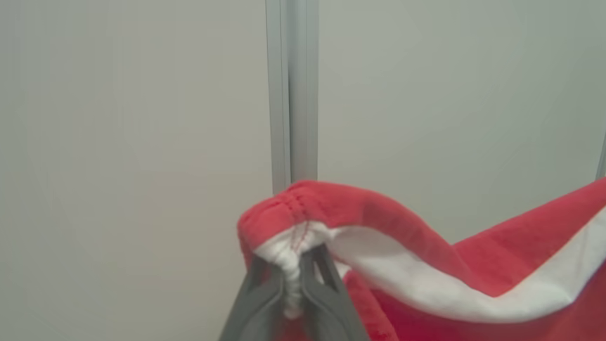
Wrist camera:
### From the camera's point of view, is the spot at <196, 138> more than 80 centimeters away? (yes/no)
no

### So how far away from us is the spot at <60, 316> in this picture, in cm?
That's 32.5 centimeters.

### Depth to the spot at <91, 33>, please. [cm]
30.4 centimeters.

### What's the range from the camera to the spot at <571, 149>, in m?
Looks like 0.893 meters.

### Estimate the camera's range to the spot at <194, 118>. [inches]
It's about 14.5 inches away.

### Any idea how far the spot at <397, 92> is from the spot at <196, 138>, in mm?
It's about 300 millimeters.

